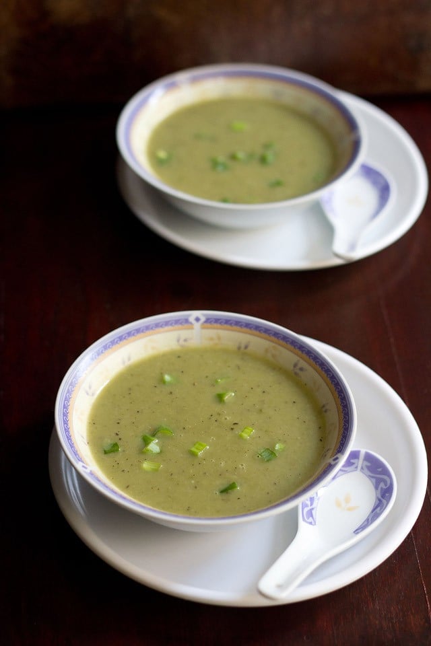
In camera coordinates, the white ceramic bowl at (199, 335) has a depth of 61.7 centimeters.
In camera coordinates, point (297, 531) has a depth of 55.7 centimeters.
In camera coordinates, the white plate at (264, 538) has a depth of 55.9 centimeters.
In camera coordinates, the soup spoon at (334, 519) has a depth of 56.5 centimeters.
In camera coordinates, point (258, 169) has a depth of 77.5 centimeters.
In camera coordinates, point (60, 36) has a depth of 87.0 centimeters.
